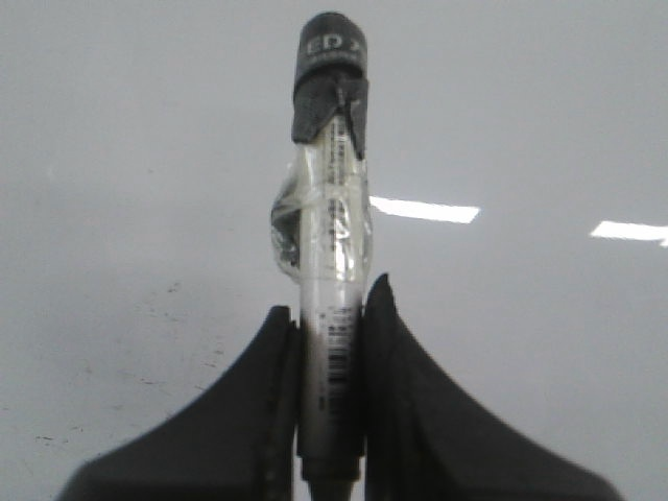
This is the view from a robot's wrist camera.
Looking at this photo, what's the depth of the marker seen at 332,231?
116 millimetres
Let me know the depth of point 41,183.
265 millimetres
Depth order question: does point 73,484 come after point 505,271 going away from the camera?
no
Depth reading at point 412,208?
285 millimetres
